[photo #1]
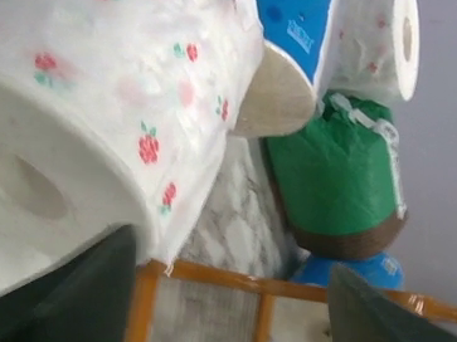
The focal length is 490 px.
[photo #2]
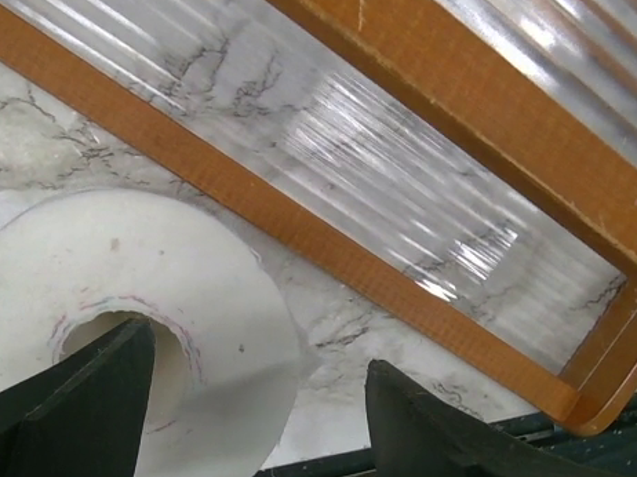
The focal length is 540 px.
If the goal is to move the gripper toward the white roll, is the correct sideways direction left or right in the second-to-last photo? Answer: Left
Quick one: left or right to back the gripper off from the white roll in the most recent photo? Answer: Right
